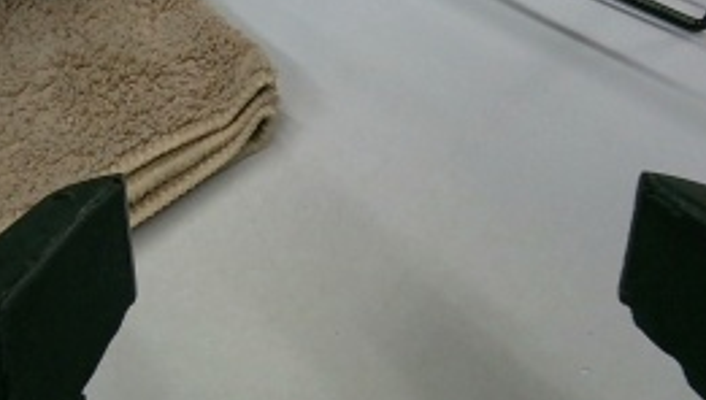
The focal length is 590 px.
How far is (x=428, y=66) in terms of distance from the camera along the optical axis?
8.13 inches

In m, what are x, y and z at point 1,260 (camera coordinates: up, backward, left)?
(-0.007, -0.067, 0.041)

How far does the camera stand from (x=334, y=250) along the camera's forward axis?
171mm

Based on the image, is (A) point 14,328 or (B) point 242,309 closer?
(A) point 14,328

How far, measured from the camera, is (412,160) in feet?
0.61

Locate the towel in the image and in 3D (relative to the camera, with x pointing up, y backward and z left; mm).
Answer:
[36,95], at (36, -193, 108)

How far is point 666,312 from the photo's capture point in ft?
0.29

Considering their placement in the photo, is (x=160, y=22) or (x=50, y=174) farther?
(x=160, y=22)

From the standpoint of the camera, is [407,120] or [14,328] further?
[407,120]

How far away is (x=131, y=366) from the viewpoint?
0.16 metres

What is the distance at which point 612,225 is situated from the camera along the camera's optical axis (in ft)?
0.55

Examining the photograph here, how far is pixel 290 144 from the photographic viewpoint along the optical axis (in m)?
0.19

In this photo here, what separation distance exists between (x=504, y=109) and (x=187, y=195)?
0.349ft

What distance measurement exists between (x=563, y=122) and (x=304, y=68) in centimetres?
9.0

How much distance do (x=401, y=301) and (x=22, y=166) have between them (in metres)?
0.12

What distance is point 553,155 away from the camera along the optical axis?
183mm

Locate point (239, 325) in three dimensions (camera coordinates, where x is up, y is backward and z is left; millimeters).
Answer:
(-34, -161, 31)

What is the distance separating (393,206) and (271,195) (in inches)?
1.49
